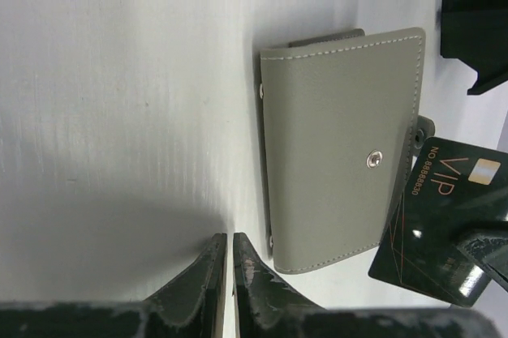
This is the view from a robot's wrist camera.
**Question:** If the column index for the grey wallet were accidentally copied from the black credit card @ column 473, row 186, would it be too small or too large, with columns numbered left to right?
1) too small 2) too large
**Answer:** 2

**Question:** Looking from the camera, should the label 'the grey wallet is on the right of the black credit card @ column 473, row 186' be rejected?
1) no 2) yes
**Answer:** 2

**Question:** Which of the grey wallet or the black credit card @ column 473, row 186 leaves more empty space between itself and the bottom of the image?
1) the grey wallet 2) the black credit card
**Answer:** 1

